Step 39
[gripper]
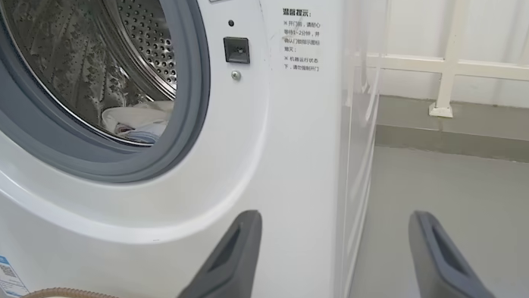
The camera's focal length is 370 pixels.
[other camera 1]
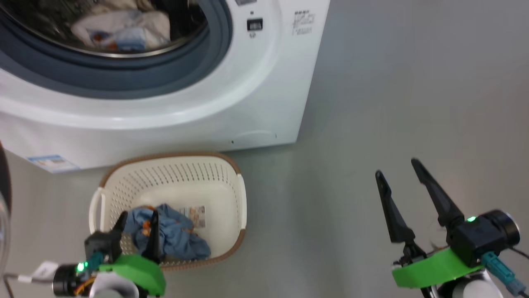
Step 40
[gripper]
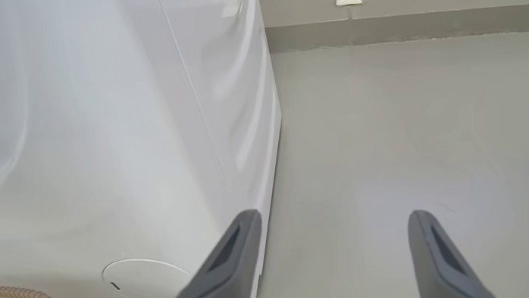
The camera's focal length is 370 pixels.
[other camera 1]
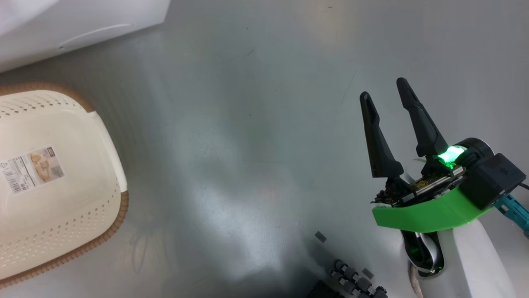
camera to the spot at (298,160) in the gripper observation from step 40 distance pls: 25.1 inches
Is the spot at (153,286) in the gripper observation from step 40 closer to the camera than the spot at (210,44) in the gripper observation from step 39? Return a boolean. False
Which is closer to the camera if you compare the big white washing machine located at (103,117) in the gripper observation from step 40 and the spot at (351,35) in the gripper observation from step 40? The big white washing machine located at (103,117) in the gripper observation from step 40
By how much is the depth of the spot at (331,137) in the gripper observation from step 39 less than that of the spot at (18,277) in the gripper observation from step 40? 5.2 inches
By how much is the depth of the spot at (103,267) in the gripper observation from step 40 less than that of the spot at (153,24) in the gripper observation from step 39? 10.9 inches
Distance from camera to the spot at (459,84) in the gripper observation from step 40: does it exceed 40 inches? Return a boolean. False
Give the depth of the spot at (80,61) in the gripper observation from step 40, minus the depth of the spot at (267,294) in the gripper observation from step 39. -7.4 inches
